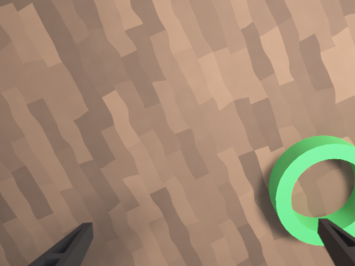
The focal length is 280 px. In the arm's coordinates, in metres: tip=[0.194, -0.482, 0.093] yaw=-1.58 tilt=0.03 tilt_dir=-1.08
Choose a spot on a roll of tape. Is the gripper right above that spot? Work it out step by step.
Roll of tape: pixel (354, 207)
Spot straight below the gripper: (198, 133)
Gap right in the picture ≈ 0.156 m
Gap up in the picture ≈ -0.077 m
Picture right, in the arm's axes = (cos(yaw), sin(yaw)) = (cos(-1.58), sin(-1.58)) = (-0.009, -1.000)
Picture up, in the arm's axes = (-sin(yaw), cos(yaw)) = (1.000, -0.009)
Move = gap right × picture right + gap up × picture up = 0.156 × (-0.009, -1.000) + (-0.077) × (1.000, -0.009) = (-0.078, -0.155) m
Target = tip + move = (0.194, -0.482) + (-0.078, -0.155) = (0.116, -0.637) m
Distance to move = √((-0.078)² + (-0.155)²) = 0.174 m
Lined up (within 0.02 m)? 0.174 ≥ 0.02, so no
